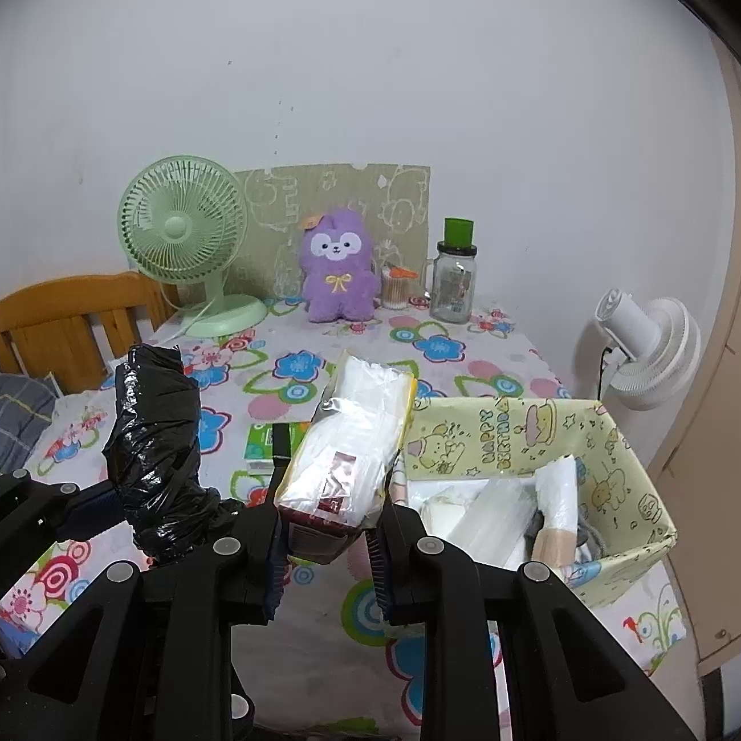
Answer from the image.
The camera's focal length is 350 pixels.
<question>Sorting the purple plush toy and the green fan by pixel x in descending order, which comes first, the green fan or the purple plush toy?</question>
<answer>the purple plush toy</answer>
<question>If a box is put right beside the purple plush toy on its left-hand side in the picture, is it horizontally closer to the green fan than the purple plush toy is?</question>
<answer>yes</answer>
